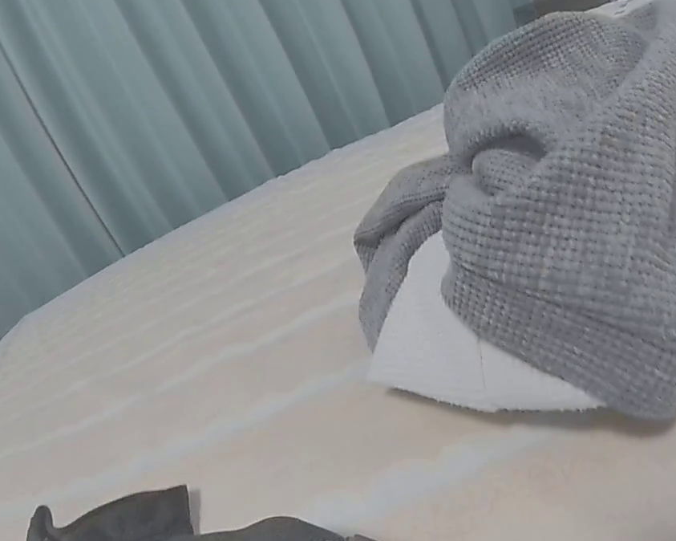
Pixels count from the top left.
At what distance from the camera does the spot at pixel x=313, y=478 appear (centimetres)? Roughly 15.4 cm.
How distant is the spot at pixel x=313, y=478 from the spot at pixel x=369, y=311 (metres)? Roughly 0.094 m.
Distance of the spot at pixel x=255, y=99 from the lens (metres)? Roughly 1.239 m.
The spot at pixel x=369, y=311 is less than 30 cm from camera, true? Yes.
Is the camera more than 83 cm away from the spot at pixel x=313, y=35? Yes.
